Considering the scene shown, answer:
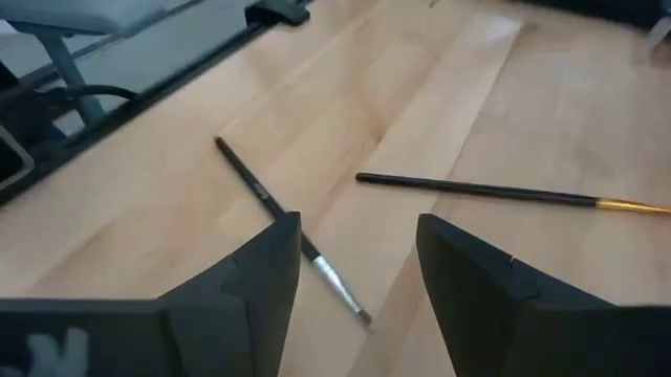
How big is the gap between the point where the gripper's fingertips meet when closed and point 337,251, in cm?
5.6

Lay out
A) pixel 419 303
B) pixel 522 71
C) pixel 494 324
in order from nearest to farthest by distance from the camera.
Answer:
pixel 494 324 → pixel 419 303 → pixel 522 71

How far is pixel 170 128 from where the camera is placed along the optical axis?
0.218 m

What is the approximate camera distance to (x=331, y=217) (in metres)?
0.176

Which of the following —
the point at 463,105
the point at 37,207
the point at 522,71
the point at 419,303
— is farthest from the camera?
the point at 522,71

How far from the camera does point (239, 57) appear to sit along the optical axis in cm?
27.5

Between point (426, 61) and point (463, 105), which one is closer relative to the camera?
point (463, 105)

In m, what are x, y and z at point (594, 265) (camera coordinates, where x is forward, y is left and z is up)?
(0.162, -0.126, -0.036)

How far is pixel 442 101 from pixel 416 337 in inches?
6.61

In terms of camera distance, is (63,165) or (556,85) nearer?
(63,165)

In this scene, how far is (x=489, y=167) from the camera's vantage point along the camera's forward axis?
20.2cm

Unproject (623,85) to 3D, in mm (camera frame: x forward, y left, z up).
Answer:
(260, -224, 81)

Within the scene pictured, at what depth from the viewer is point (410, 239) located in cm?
16.9

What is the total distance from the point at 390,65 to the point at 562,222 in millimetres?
167

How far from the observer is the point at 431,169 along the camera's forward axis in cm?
20.0

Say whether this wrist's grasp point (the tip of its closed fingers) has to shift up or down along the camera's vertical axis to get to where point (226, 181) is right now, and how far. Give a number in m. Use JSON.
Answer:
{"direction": "up", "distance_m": 0.023}

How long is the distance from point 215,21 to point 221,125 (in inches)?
81.92

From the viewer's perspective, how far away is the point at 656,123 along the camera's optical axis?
23.2 cm

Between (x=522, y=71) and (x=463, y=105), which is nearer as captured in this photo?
(x=463, y=105)

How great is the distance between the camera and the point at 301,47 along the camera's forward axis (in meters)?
0.286

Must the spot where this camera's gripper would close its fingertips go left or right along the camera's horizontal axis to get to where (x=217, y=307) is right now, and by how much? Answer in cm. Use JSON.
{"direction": "left", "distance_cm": 2.9}

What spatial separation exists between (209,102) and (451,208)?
17.5cm

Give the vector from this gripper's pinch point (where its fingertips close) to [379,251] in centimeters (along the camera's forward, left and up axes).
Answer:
(5.5, -1.2, -1.1)

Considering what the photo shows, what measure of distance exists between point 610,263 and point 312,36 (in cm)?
26.6

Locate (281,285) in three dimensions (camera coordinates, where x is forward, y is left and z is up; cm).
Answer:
(7.9, 1.2, -2.2)

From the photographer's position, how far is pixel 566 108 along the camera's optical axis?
0.240m

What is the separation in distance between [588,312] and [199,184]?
18.0 centimetres
